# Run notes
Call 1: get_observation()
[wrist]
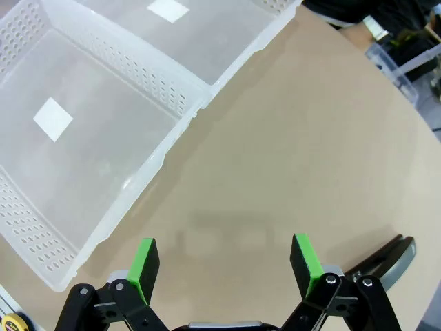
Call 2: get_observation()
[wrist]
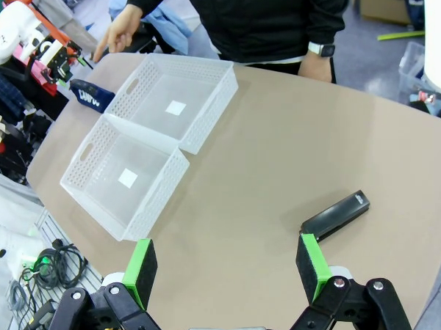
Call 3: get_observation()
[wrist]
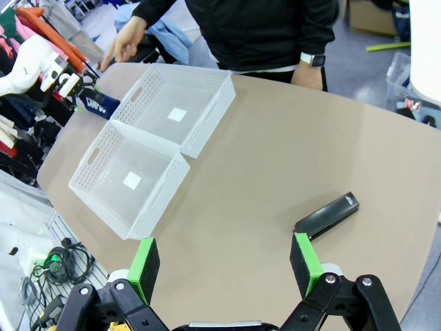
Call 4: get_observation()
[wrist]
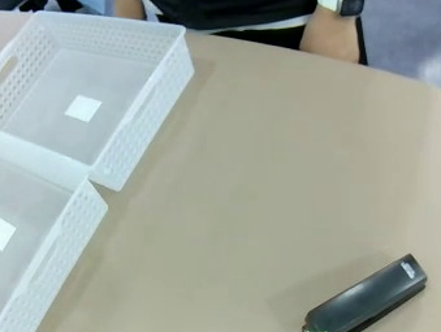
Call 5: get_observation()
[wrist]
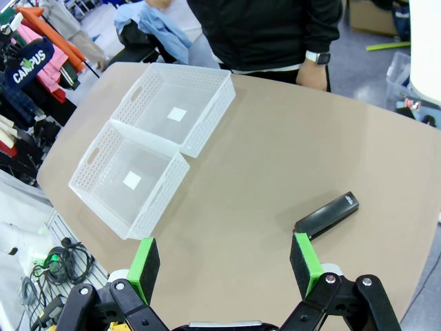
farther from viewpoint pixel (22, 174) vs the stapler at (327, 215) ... pixel (22, 174)
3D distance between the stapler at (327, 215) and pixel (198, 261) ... 251 mm
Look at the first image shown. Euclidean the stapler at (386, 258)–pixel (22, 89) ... 519 mm
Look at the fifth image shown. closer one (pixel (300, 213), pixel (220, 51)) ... pixel (300, 213)
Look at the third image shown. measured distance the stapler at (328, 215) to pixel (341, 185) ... 86 mm
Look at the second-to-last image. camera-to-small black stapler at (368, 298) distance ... 372 mm
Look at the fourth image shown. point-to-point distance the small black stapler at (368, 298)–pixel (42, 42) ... 599 mm
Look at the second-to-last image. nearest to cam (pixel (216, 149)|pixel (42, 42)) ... pixel (216, 149)
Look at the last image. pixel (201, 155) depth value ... 557 mm
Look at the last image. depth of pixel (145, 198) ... 563 mm
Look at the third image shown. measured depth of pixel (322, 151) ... 458 mm
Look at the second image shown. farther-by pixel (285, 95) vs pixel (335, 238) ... 155 mm
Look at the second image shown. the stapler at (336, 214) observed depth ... 362 mm
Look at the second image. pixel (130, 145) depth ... 648 mm
